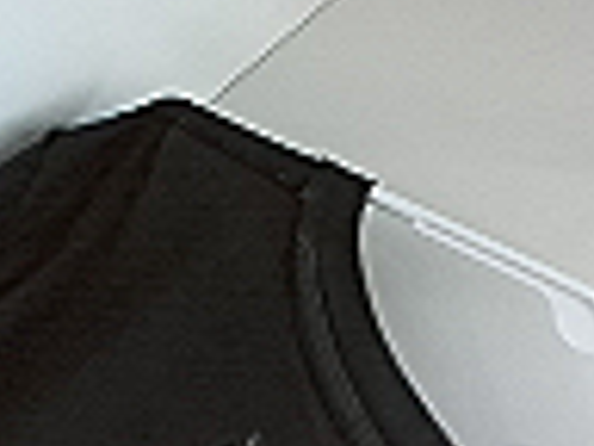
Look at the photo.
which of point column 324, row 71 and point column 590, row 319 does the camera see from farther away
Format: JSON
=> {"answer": "point column 324, row 71"}
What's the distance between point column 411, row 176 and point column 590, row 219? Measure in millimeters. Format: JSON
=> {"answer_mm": 83}
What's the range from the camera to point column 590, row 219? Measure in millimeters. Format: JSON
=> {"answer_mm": 241}
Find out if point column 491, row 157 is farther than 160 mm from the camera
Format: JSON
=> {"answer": true}
